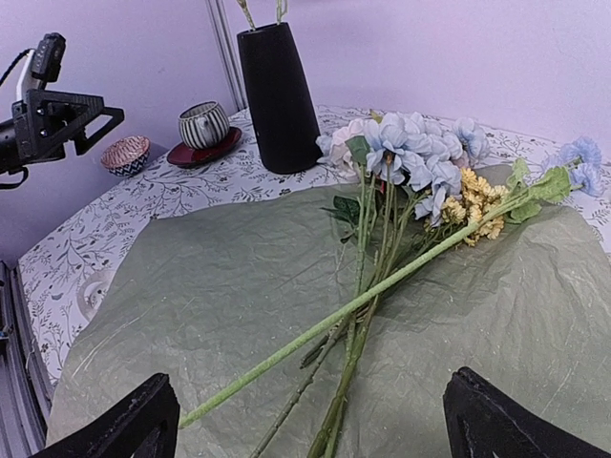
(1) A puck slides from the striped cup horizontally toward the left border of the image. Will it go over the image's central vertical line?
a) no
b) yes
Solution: a
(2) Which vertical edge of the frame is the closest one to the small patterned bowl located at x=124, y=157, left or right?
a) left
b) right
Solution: a
